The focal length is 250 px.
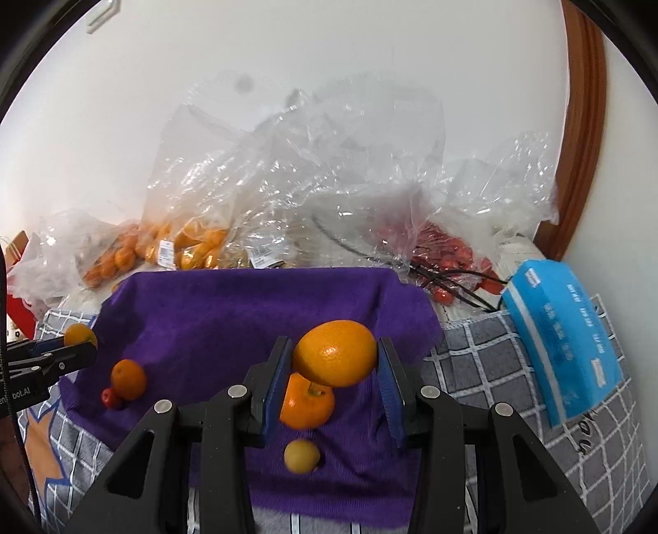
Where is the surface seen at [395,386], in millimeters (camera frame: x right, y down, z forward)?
(21, 37, 81)

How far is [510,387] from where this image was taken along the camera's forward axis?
0.547 feet

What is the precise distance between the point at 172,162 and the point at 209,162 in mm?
53

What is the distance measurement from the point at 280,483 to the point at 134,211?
1.643ft

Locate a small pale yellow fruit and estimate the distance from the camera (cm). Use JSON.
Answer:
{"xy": [301, 455], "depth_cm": 13.7}

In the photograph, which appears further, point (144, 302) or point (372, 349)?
point (144, 302)

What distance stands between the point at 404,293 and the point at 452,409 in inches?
6.39

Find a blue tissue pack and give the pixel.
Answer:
(564, 341)

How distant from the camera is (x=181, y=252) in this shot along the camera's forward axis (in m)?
0.292

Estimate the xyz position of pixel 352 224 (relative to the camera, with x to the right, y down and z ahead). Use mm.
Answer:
(18, -52, 234)

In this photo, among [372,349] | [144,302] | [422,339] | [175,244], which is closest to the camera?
[372,349]

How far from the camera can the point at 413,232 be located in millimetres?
240

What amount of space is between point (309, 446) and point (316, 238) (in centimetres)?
19.7

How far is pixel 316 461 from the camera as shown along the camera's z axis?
0.138 m

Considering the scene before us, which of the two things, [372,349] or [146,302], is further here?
[146,302]

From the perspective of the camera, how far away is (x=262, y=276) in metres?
0.250

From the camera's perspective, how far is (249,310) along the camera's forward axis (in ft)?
0.832

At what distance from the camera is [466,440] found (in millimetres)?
62

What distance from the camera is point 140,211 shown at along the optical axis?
0.365 meters
